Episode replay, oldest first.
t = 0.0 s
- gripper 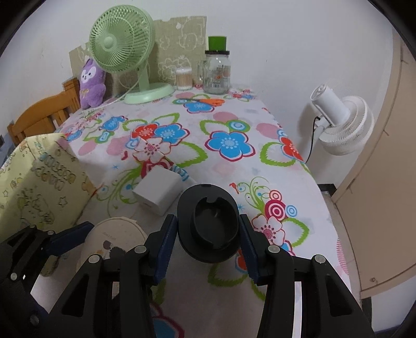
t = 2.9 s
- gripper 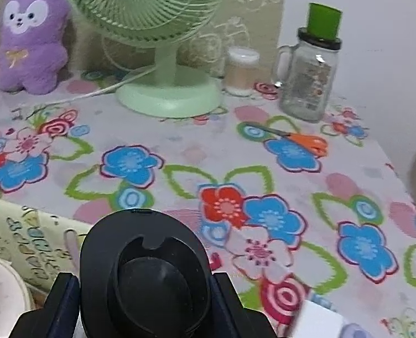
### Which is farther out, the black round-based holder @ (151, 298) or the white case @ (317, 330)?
white case

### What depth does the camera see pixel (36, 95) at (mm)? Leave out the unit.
517

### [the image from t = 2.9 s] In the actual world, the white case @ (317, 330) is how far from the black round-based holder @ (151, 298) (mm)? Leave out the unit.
181

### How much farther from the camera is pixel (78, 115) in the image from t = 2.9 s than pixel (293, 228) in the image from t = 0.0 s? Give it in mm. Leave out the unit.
319

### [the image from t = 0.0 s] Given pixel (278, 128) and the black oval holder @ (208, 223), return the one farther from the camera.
pixel (278, 128)

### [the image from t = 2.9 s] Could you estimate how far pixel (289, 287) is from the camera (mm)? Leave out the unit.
289

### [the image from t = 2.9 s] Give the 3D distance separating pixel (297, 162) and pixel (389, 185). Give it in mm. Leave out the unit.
146

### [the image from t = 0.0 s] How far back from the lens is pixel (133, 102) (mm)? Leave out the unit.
410

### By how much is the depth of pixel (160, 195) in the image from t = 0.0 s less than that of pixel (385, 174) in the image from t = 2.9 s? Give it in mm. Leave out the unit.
303

